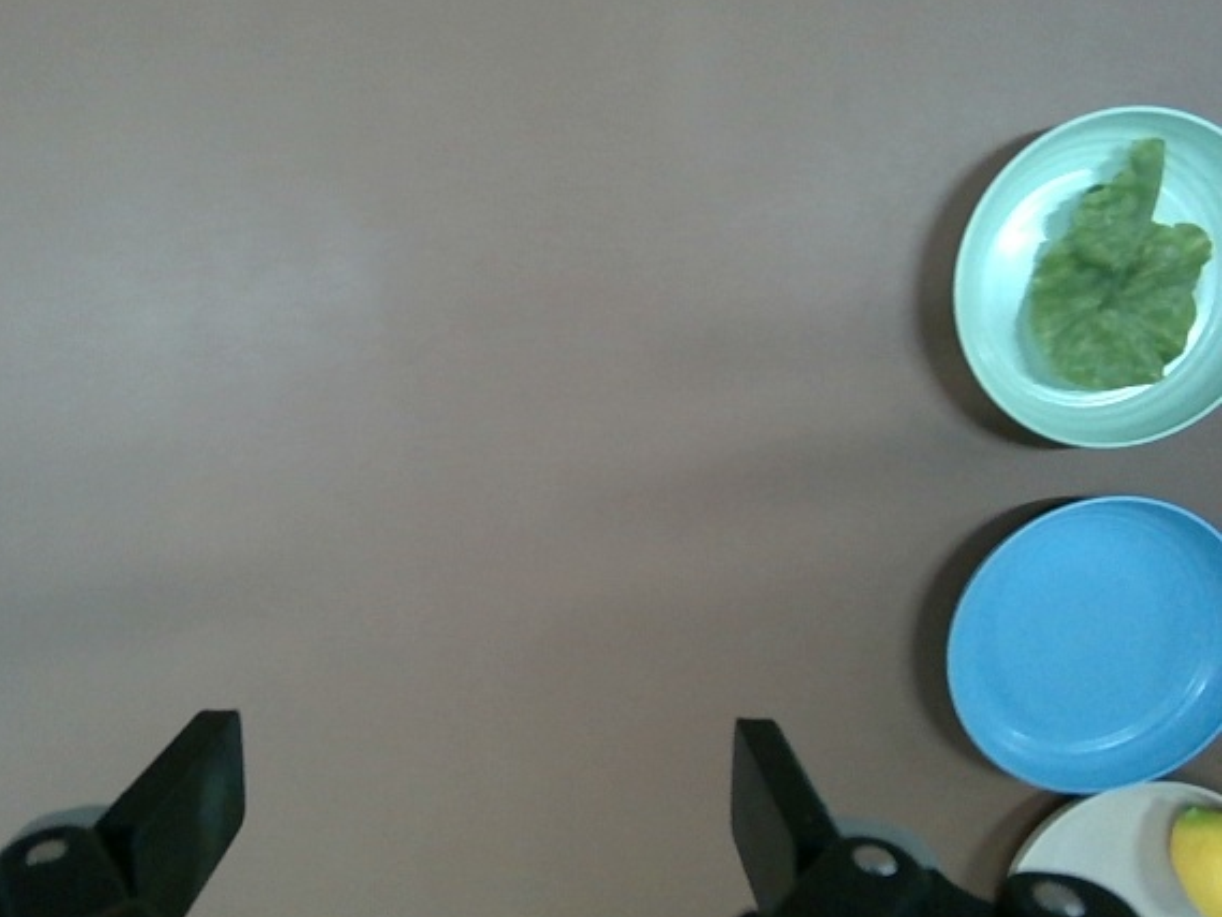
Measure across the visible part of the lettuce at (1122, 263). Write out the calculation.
True size ≈ 14.6 cm
Endpoints: (1087, 389), (1158, 141)
Apparent size = √((1158 − 1087)² + (389 − 141)²) = 258 px
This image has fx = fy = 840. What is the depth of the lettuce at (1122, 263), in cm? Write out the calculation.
Distance from the camera = focal length × true size ÷ apparent size = 840 × 14.6 ÷ 258 = 47.5 cm
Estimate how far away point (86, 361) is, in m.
0.513
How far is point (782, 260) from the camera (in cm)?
50.9
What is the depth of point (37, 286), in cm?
50.6
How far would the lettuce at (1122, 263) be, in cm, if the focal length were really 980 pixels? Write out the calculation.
Distance from the camera = focal length × true size ÷ apparent size = 980 × 14.6 ÷ 258 = 55.5 cm
